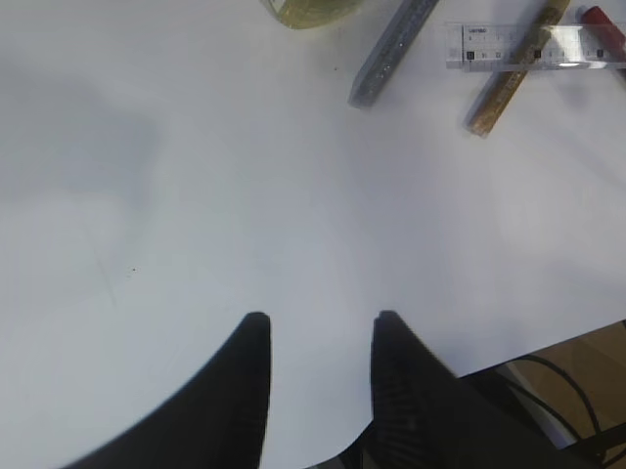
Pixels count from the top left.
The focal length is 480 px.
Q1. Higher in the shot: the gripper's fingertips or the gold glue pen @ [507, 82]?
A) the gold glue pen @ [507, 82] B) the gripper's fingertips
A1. A

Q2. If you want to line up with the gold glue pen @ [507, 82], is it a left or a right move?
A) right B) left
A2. A

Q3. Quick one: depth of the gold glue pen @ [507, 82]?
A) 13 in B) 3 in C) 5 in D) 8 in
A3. A

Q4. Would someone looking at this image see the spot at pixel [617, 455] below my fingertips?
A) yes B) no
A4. A

